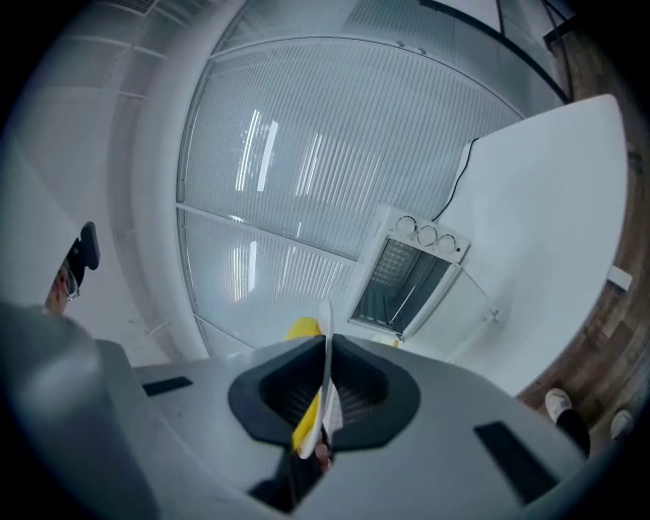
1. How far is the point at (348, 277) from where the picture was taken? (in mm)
741 millimetres
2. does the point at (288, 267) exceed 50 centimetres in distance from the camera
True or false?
true
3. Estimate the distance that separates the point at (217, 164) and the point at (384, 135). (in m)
0.85 metres
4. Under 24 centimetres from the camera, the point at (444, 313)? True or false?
false
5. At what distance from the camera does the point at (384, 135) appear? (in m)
0.49 metres
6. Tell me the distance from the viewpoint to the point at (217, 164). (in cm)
66 centimetres
